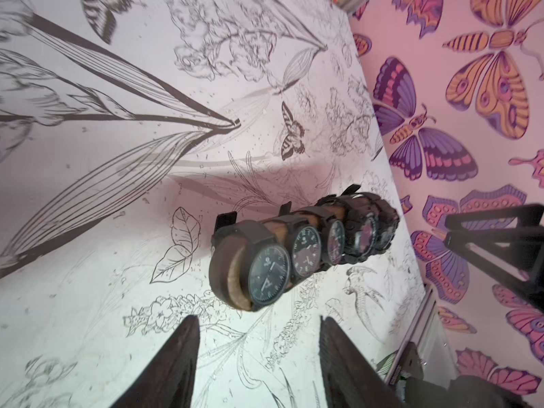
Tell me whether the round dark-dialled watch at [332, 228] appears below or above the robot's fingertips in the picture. above
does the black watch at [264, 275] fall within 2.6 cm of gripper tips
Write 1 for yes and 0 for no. 0
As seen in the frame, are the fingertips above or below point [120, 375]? above
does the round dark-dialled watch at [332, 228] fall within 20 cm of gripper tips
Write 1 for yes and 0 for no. 1
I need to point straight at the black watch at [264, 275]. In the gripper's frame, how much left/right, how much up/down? right by 0.2 cm; down by 2.4 cm
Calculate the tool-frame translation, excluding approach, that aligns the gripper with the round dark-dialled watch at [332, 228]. right by 6.3 cm; down by 2.5 cm
